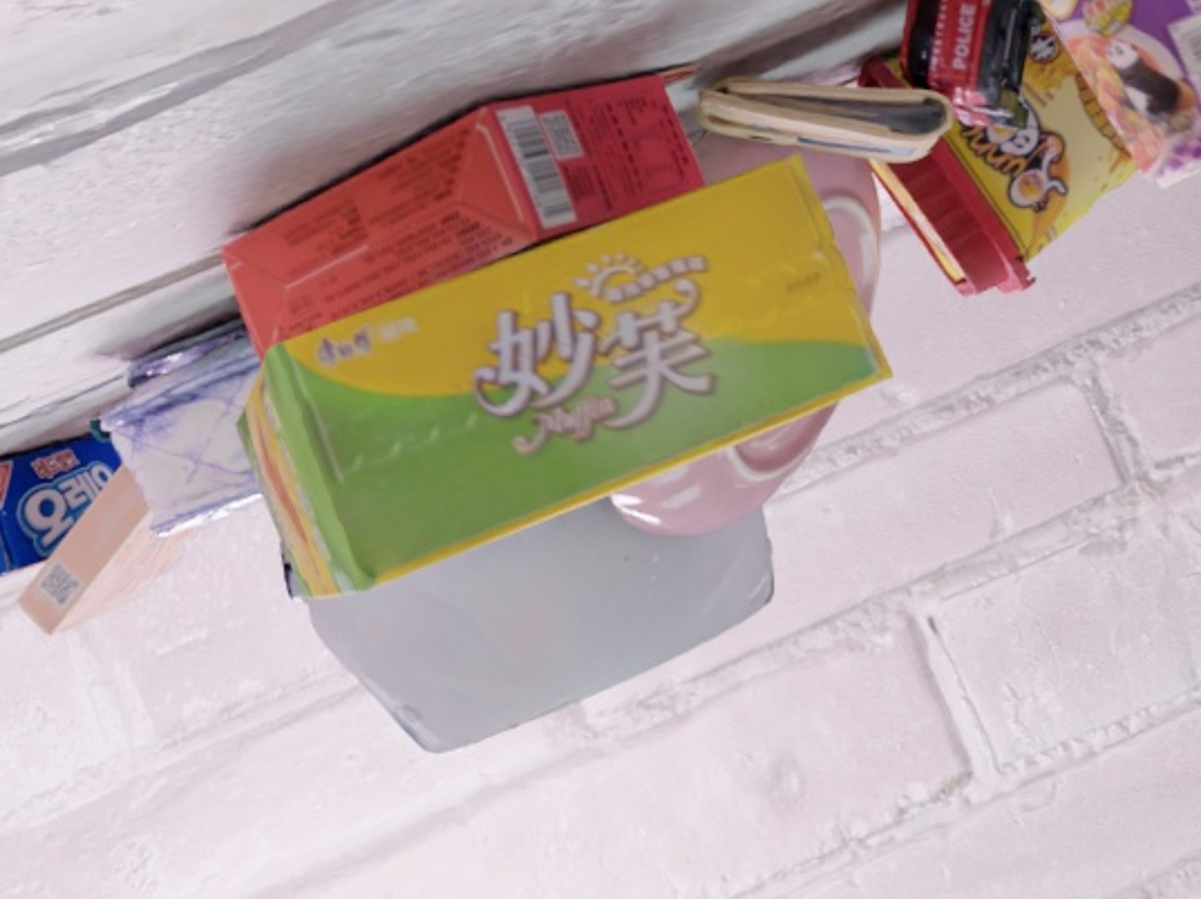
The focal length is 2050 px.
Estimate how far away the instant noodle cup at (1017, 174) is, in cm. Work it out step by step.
Edge pixels: (884, 54), (1024, 288)
True span ≈ 11.7 cm
Apparent span = sqrt((1024 - 884)^2 + (288 - 54)^2) = 273 px
Depth = focal length * true span / apparent span = 2050 * 11.7 / 273 = 87.9 cm
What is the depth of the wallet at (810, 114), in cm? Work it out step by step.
Edge pixels: (696, 106), (950, 127)
True span ≈ 8.9 cm
Apparent span = sqrt((950 - 696)^2 + (127 - 106)^2) = 255 px
Depth = focal length * true span / apparent span = 2050 * 8.9 / 255 = 71.5 cm
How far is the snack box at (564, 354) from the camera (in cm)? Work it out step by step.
Edge pixels: (263, 490), (854, 271)
True span ≈ 19.2 cm
Apparent span = sqrt((854 - 263)^2 + (490 - 271)^2) = 630 px
Depth = focal length * true span / apparent span = 2050 * 19.2 / 630 = 62.5 cm
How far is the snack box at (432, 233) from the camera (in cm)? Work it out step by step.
Edge pixels: (230, 285), (679, 114)
True span ≈ 15.1 cm
Apparent span = sqrt((679 - 230)^2 + (285 - 114)^2) = 480 px
Depth = focal length * true span / apparent span = 2050 * 15.1 / 480 = 64.5 cm
